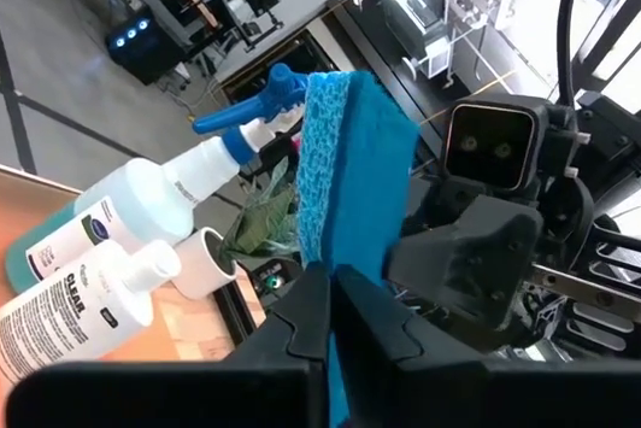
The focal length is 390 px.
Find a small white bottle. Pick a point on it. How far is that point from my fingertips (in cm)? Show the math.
Where the fingertips would meet: pixel (333, 283), depth ≈ 11.0 cm
Small white bottle: pixel (84, 309), depth ≈ 24.9 cm
Ahead = object depth - fingertip depth = 24.9 - 11.0 = 13.9 cm
Right of the fingertips ≈ -14.7 cm
Down from the fingertips ≈ 4.2 cm
Straight-line distance = sqrt(ahead^2 + right^2 + down^2) = sqrt(13.9^2 + (-14.7)^2 + 4.2^2) = 20.7 cm
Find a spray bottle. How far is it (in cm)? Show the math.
Pixel: (133, 210)
Opposite edges: (144, 158), (191, 230)
Size in pixels = sqrt((191 - 144)^2 + (230 - 158)^2) = 86 px
Physical size ≈ 7.8 cm
Depth = focal length * physical size / size in pixels = 390 * 7.8 / 86 = 35.4 cm
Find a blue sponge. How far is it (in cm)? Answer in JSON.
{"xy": [360, 134], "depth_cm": 10.7}
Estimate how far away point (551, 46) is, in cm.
310.3
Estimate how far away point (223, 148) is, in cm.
33.2
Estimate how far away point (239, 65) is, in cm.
520.4
